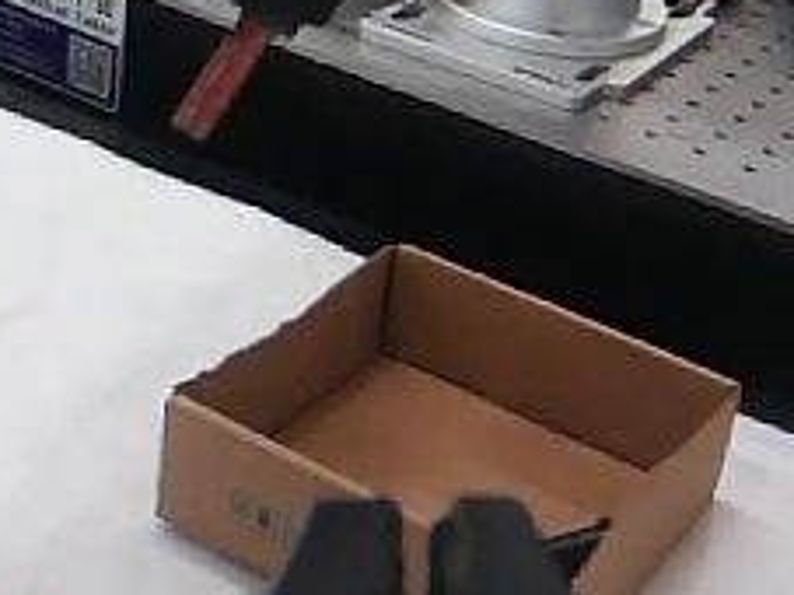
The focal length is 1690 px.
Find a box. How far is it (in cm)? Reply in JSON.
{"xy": [456, 421], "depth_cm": 66.9}
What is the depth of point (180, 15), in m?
0.892
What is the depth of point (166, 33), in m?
0.901
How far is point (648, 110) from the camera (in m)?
0.795
